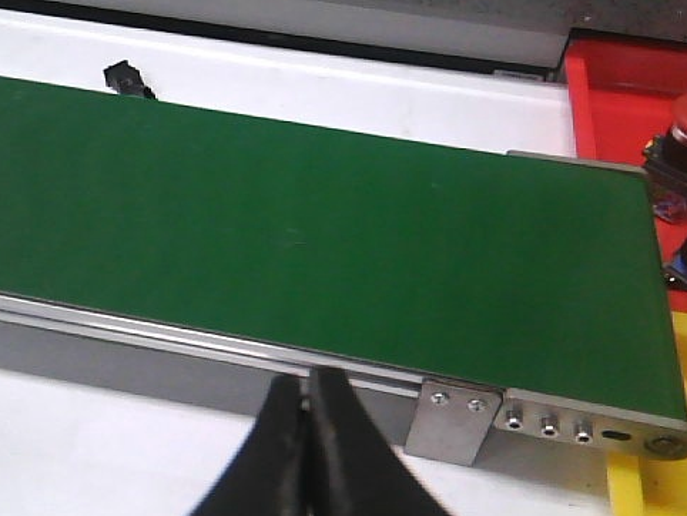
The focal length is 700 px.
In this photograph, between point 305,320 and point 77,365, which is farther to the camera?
point 77,365

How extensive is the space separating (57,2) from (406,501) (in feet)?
1.98

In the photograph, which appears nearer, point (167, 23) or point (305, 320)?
point (305, 320)

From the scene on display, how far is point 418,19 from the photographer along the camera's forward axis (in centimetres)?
53.6

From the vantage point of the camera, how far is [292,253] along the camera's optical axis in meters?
0.34

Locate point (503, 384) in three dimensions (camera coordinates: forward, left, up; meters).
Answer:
(0.302, -0.067, -0.053)

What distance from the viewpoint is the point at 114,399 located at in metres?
0.36

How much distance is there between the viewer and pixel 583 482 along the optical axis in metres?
0.35

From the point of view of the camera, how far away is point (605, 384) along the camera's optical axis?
0.30 metres

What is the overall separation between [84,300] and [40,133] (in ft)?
0.40

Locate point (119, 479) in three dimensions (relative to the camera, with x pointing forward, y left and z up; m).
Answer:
(0.332, 0.106, -0.105)

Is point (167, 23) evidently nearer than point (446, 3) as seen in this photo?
No

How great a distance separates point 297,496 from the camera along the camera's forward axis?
0.08 metres

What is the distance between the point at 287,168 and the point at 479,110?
0.697ft

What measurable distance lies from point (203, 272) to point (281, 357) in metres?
0.06

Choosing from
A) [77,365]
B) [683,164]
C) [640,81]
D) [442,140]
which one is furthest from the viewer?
[640,81]

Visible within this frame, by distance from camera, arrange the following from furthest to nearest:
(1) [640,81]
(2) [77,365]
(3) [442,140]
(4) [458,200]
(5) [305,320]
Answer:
(1) [640,81] → (3) [442,140] → (4) [458,200] → (2) [77,365] → (5) [305,320]

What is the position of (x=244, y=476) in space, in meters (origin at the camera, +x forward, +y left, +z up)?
(0.081, 0.011, -0.025)

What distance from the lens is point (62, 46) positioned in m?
0.55

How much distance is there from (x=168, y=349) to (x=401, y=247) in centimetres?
12.1

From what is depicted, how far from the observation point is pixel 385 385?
0.31 m

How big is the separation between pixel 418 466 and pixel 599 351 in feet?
0.34

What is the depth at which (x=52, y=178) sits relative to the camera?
0.36 meters
